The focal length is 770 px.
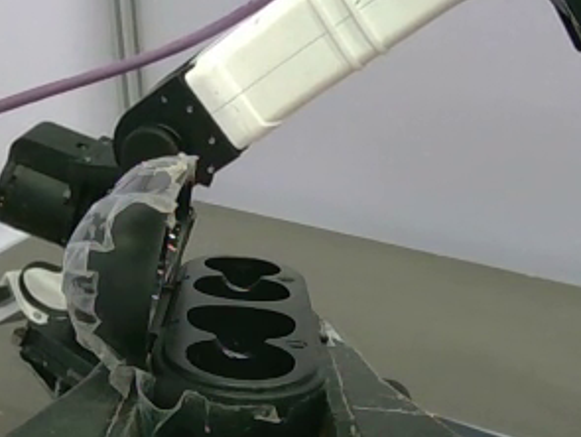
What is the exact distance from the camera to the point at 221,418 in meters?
0.097

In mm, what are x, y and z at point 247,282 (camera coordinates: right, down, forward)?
(-8, 12, 142)

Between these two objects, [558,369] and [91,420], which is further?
[558,369]

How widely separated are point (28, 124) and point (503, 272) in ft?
1.859

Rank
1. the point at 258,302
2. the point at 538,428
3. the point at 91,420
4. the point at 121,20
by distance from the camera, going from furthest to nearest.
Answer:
1. the point at 121,20
2. the point at 538,428
3. the point at 258,302
4. the point at 91,420

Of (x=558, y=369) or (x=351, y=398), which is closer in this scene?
(x=351, y=398)

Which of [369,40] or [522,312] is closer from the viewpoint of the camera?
[369,40]

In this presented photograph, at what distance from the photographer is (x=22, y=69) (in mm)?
880

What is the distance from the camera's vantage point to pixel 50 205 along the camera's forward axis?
463 millimetres

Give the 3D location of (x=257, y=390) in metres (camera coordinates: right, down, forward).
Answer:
(-0.005, 0.023, 0.101)

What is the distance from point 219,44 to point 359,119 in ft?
1.650

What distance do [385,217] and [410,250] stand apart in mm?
86

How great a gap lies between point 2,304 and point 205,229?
0.404 m

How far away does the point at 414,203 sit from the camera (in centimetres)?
91.2

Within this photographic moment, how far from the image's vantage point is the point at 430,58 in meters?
0.840

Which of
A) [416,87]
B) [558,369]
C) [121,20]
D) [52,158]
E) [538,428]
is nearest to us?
[52,158]

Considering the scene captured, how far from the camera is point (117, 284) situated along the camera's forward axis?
10.4 cm

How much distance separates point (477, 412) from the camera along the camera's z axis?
0.609 m

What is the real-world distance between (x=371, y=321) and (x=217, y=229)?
0.847ft

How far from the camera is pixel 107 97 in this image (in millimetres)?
1022

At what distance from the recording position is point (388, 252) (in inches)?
33.74

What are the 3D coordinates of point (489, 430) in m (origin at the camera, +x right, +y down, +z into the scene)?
(0.149, 0.160, 0.588)

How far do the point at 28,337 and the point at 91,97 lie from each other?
56.5cm
